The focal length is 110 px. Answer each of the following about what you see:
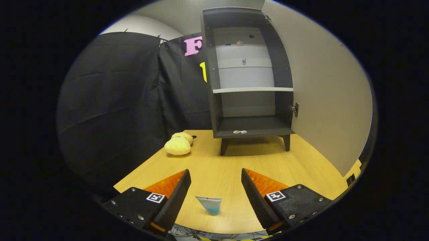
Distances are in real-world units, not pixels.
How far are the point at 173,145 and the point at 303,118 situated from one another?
17.5cm

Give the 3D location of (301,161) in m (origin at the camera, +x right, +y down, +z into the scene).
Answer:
(0.109, 0.055, 0.104)

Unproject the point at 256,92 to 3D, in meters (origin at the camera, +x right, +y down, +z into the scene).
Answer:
(0.070, -0.066, 0.182)

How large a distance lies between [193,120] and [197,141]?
0.110 metres

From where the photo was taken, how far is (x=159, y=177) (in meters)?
0.113

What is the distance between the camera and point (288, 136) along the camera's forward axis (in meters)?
0.128

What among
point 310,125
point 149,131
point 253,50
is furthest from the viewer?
point 149,131

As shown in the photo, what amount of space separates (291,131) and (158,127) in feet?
1.034

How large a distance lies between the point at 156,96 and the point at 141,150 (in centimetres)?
18.4

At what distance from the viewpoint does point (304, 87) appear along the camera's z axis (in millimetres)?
79

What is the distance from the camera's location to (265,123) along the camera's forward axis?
0.508 feet

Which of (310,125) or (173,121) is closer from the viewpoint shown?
(310,125)

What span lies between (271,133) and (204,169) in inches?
3.84

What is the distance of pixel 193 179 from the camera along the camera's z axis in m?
0.110

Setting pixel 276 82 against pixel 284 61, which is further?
pixel 276 82

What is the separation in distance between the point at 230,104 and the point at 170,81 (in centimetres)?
21.2

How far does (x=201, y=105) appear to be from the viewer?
29.3 centimetres

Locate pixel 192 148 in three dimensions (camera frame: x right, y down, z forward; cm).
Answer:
(-4.3, 4.7, 18.1)

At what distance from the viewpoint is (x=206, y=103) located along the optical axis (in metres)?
0.290

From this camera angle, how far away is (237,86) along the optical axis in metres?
0.188

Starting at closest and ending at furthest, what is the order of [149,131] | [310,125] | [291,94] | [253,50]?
[310,125] < [291,94] < [253,50] < [149,131]

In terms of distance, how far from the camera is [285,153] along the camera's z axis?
0.130 meters

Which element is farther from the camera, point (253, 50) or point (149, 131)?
point (149, 131)
